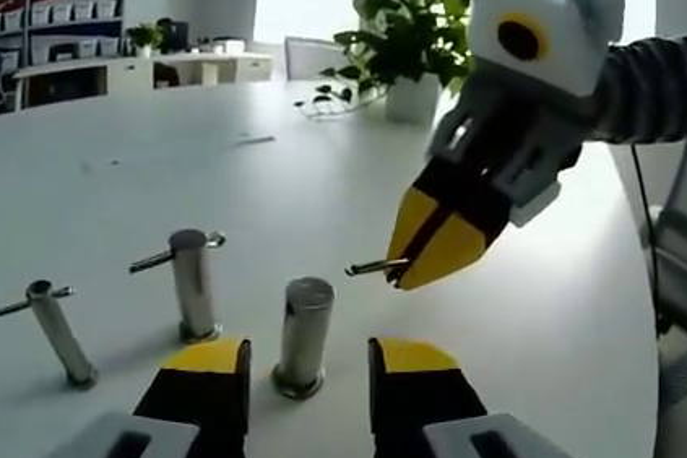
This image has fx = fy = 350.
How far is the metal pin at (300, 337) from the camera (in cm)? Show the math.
Physical span ≈ 1.7 cm
Opposite edges: (282, 335), (323, 340)
Apparent span = √((323 - 282)² + (340 - 335)²) = 41 px
Distance = focal length × physical span / apparent span = 350 × 1.7 / 41 = 14.5 cm
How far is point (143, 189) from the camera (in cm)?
34.4
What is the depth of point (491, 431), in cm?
5.2
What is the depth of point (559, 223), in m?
0.360
